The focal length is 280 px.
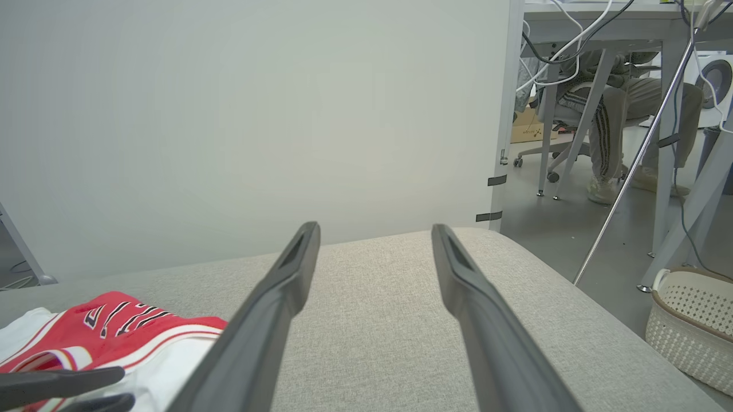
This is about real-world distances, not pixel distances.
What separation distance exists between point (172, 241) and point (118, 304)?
0.430 meters

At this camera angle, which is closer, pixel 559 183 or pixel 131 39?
pixel 131 39

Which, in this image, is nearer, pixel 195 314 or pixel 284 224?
pixel 195 314

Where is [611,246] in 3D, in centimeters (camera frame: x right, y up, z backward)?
(92.8, -15.7, -103.0)

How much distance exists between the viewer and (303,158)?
61.4 centimetres

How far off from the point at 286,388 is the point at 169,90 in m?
0.589

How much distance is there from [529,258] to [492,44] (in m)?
0.421

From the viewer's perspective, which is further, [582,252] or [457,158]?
[582,252]

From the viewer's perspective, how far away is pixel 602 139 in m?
1.321

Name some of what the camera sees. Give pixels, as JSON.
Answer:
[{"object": "perforated basket", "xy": [687, 326]}]

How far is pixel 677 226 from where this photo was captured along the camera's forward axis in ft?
2.303

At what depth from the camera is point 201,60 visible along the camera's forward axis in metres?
0.526

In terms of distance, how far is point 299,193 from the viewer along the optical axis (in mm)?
646

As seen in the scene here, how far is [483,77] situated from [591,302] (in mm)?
455

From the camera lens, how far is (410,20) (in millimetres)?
522

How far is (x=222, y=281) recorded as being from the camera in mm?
401

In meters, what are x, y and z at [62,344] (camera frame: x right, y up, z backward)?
(-0.330, -0.151, -0.282)

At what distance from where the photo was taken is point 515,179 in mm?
1816
